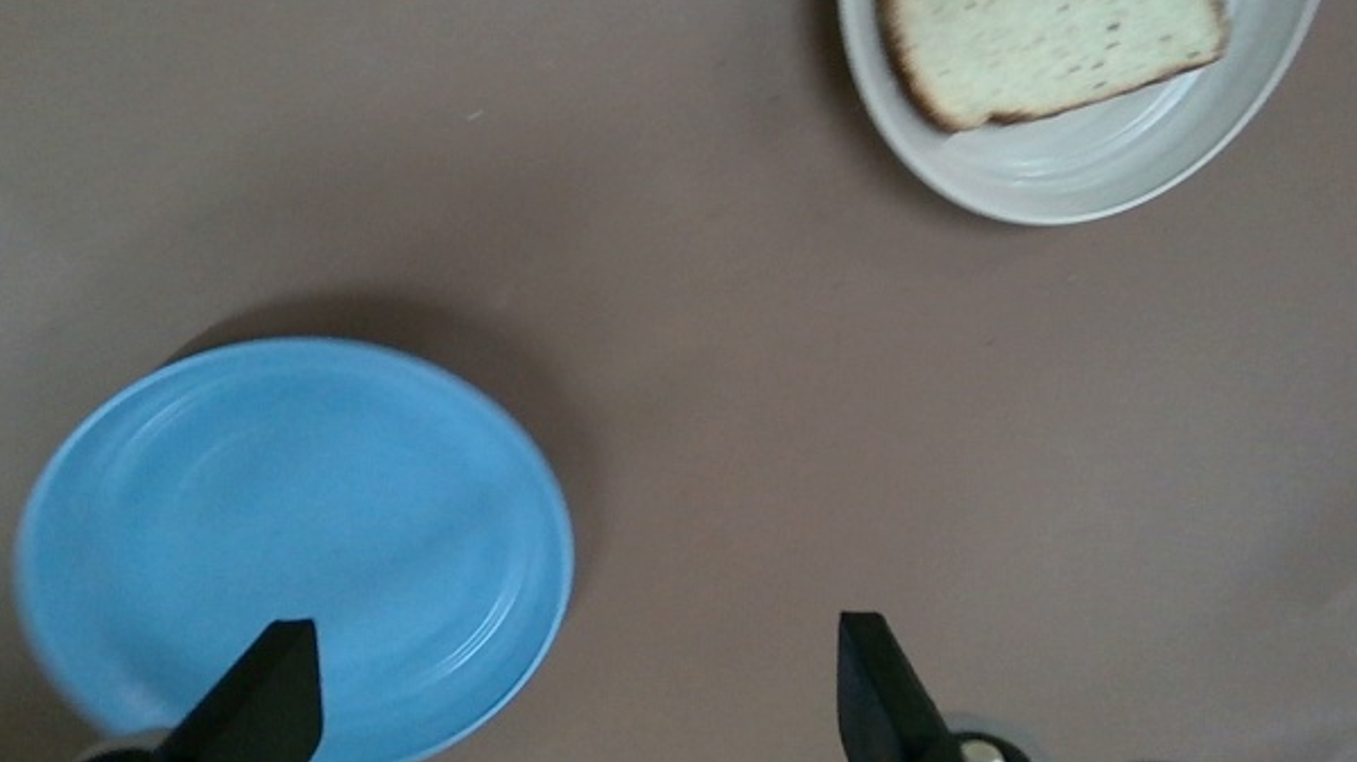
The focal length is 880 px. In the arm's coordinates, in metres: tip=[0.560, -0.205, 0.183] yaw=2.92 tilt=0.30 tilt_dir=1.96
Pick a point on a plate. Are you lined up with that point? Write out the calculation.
Plate: at (329, 480)
Going straight down, the gripper lands at: (525, 306)
Gap right in the picture ≈ -0.081 m
Gap up in the picture ≈ -0.061 m
Picture right, in the arm's axes = (cos(yaw), sin(yaw)) = (cos(2.92), sin(2.92)) = (-0.976, 0.220)
Picture up, in the arm's axes = (-sin(yaw), cos(yaw)) = (-0.220, -0.976)
Move = gap right × picture right + gap up × picture up = -0.081 × (-0.976, 0.220) + (-0.061) × (-0.220, -0.976) = (0.092, 0.042) m
Target = tip + move = (0.560, -0.205) + (0.092, 0.042) = (0.652, -0.163) m
Distance to move = √(0.092² + 0.042²) = 0.101 m
Lined up (within 0.02 m)? 0.101 ≥ 0.02, so no
